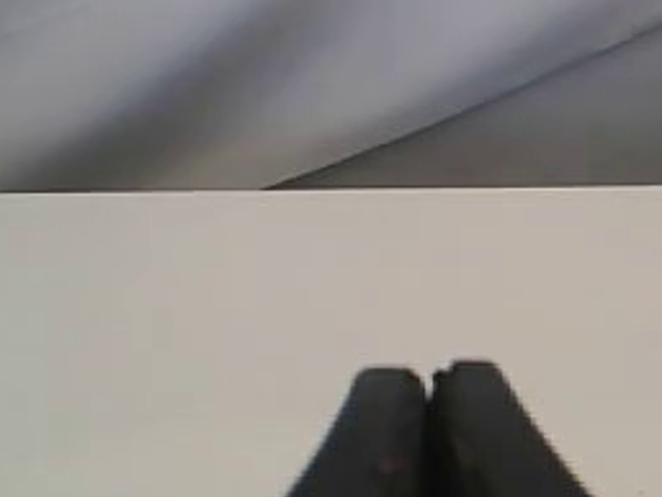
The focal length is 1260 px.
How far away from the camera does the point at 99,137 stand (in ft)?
3.18

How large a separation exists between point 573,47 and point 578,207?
29.2 cm

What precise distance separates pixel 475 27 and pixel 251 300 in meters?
0.40

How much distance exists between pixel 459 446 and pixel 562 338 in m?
0.47

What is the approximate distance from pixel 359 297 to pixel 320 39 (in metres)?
0.38

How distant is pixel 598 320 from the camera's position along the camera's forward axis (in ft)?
1.88

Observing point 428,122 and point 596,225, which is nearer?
point 596,225

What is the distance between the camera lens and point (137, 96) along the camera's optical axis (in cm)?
95.3

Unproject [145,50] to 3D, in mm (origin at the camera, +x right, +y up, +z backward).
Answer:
(-136, 146, -936)

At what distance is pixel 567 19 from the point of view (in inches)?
36.40

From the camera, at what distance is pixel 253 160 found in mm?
979

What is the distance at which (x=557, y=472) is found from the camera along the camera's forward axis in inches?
3.77

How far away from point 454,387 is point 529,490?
2.3cm

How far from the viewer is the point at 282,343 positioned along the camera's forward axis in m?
0.56

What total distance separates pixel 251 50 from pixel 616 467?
21.26 inches

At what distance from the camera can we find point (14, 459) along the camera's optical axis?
49.9 centimetres

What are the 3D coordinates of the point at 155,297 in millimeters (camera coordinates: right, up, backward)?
(-82, -23, -608)

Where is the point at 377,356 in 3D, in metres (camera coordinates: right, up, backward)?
(0.020, -0.047, -0.550)

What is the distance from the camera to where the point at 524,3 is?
3.017 feet
